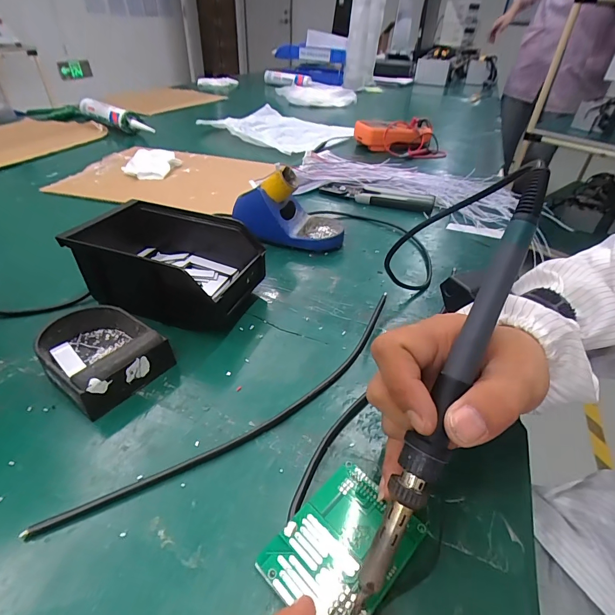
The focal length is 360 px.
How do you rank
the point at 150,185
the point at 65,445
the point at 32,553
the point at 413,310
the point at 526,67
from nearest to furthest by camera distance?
the point at 32,553
the point at 65,445
the point at 413,310
the point at 150,185
the point at 526,67

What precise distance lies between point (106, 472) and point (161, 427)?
1.70 inches

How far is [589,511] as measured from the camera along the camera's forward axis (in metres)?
0.345

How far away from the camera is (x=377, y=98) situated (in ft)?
5.121

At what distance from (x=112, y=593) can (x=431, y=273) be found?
1.338 feet

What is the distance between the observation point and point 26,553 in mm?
206

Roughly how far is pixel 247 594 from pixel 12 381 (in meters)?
0.255

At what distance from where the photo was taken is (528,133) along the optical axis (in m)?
1.644

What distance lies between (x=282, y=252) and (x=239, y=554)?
34.6cm

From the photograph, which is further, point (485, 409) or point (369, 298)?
point (369, 298)

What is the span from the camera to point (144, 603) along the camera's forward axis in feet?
0.625

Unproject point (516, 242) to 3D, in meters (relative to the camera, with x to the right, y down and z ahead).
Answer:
(0.105, -0.033, 0.184)

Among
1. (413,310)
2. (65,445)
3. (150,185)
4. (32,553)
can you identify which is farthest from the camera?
(150,185)

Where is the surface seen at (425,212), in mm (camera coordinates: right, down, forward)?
(190, -153, 589)

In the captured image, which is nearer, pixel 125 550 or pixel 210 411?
pixel 125 550

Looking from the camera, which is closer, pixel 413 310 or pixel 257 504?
pixel 257 504

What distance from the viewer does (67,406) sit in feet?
0.931

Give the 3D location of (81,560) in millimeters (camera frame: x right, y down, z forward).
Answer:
(-127, 142, 204)

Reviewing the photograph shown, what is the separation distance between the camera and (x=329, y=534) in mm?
209

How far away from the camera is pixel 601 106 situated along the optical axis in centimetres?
157.9

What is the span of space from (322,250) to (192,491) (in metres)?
0.322

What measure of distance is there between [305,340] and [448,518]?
0.600 ft

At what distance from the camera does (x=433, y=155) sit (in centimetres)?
87.1
